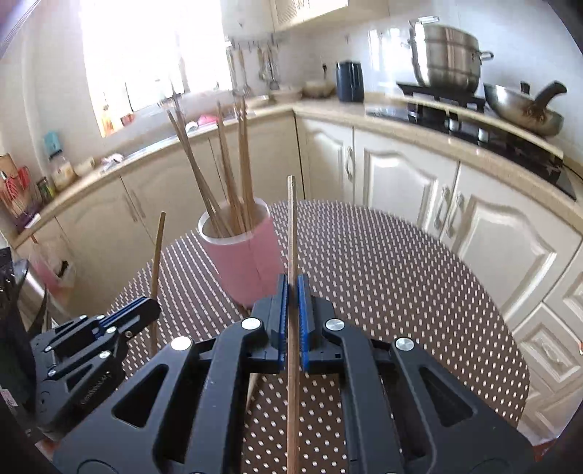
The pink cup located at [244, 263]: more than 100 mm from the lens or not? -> yes
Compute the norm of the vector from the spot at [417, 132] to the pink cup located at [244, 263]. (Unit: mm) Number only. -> 574
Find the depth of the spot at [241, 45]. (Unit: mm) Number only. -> 1140
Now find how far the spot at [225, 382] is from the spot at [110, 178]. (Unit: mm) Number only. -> 1035
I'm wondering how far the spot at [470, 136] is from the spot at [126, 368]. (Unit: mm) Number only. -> 913
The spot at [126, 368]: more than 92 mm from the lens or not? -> yes
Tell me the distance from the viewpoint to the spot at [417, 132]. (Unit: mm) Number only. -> 519
